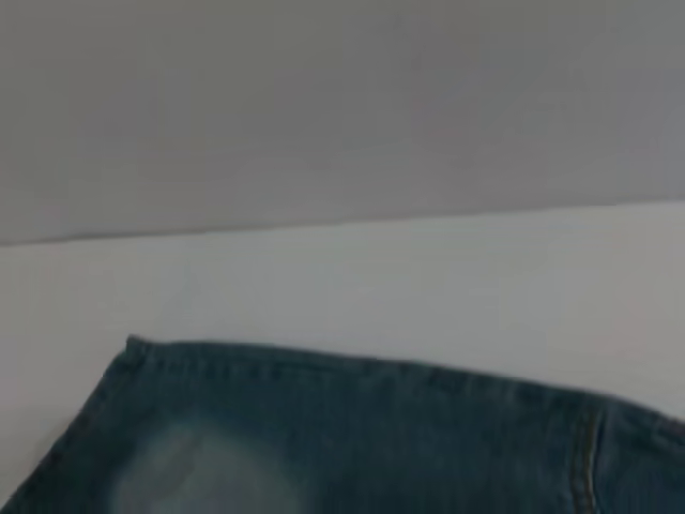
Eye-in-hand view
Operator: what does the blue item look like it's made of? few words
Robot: Denim fabric
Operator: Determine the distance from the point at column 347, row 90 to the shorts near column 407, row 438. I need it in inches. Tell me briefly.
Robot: About 9.1in, straight-line.
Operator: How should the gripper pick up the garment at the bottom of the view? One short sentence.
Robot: Pinch the fabric at its top edge and lift slowly so it doesn't slip or bunch up.
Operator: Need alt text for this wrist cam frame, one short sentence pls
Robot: A blue garment with visible stitching lies on a pale surface in front of a grey background.
